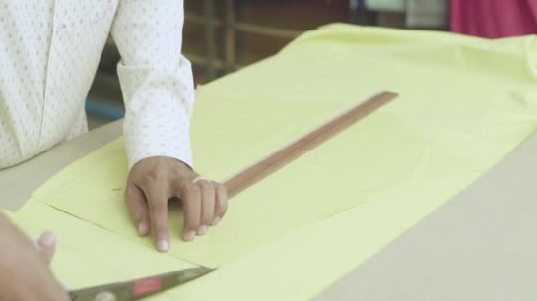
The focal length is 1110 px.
Prompt: Any idea how far the scissor blade @ x=126, y=293 is from the wooden ruler @ x=304, y=144? No need to be exact. Tell me briefly.
Response: About 45 centimeters apart.

Prompt: Range to the scissor blade @ x=126, y=293? No need to be exact. Tell me briefly.
Response: I'd say 115 centimeters.

Prompt: Distance of the shirt cuff @ x=158, y=139 from the lens? No need to be exact. Tell me briefly.
Response: Around 141 centimeters.

Prompt: Estimate how far from the lens the wooden ruler @ x=304, y=144 is. No need to be exact. Tell me briefly.
Response: Somewhere near 151 centimeters.

